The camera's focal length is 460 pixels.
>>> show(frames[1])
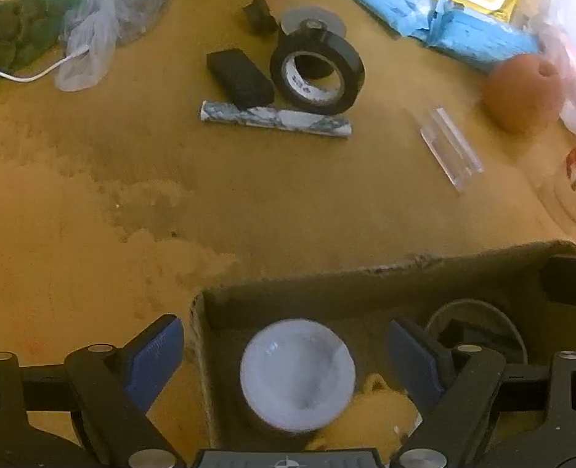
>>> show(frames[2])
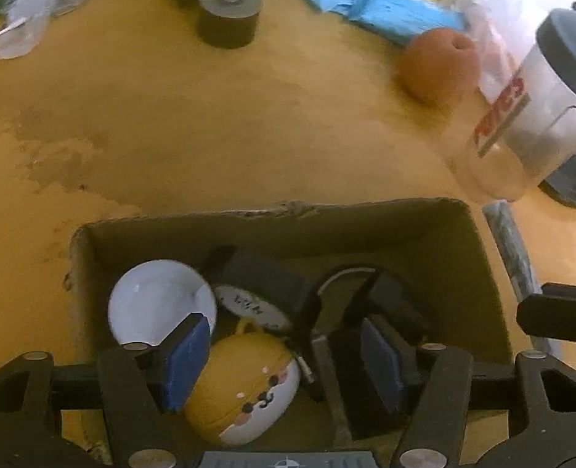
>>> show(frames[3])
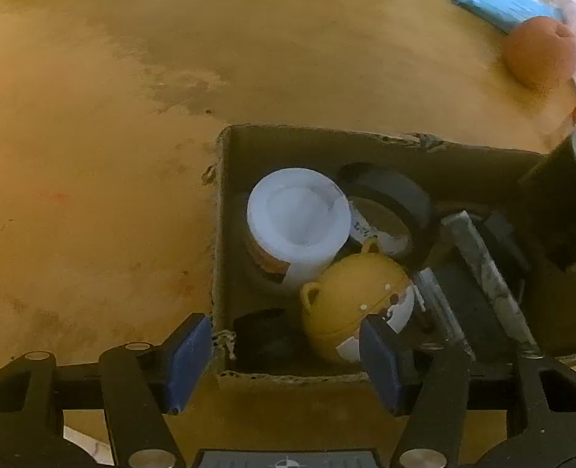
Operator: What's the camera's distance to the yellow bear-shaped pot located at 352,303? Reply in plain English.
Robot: Somewhere near 9.1 inches.
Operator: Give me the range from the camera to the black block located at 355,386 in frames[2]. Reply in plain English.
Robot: About 9.9 inches from the camera.
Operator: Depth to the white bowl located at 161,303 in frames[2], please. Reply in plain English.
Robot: Around 8.6 inches.
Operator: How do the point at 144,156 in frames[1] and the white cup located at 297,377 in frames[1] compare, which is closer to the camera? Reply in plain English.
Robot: Closer: the white cup located at 297,377 in frames[1]
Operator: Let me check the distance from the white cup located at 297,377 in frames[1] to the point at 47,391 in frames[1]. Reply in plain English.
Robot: Roughly 5.2 inches in a straight line.
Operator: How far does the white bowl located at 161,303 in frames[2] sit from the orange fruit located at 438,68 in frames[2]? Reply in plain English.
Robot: ~12.3 inches
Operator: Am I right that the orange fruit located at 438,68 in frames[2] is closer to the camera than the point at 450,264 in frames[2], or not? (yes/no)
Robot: No.
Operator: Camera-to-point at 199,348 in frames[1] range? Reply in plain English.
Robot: Depth: 7.6 inches.
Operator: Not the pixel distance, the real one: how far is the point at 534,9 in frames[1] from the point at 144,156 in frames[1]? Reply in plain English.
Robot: Around 19.1 inches.
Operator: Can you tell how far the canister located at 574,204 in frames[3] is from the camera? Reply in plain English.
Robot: It's roughly 6.2 inches from the lens.
